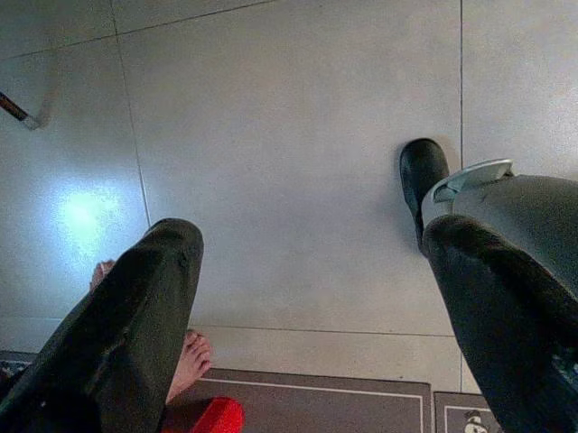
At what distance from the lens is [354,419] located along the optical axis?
0.676m

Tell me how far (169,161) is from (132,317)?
657 millimetres

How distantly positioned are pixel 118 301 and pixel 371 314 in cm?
63.7

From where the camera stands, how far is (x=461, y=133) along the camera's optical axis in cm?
55.9

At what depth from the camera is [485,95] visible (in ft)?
1.766

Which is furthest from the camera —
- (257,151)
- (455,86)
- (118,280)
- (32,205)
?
(32,205)

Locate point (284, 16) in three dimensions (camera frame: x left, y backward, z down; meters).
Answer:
(0.012, -0.566, -0.308)

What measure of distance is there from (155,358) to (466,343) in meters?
0.067

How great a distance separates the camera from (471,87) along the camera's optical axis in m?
0.539

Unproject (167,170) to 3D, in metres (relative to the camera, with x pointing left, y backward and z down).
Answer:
(0.230, -0.681, -0.083)

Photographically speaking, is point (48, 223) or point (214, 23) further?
point (48, 223)

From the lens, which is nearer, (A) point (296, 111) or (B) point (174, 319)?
(B) point (174, 319)

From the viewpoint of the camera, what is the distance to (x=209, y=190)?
0.670 meters

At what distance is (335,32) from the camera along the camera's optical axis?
1.828ft

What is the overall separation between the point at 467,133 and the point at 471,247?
0.543 meters

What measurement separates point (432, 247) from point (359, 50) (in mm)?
530

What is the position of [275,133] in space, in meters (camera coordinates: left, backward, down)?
(0.027, -0.616, -0.138)

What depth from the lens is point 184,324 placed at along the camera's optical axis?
92 millimetres

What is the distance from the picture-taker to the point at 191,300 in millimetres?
96

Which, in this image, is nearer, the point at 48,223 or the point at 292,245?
the point at 292,245

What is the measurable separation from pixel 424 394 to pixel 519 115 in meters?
0.493

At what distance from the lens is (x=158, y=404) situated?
0.240 feet

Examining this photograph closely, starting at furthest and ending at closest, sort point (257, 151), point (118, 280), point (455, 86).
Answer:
point (257, 151) > point (455, 86) > point (118, 280)
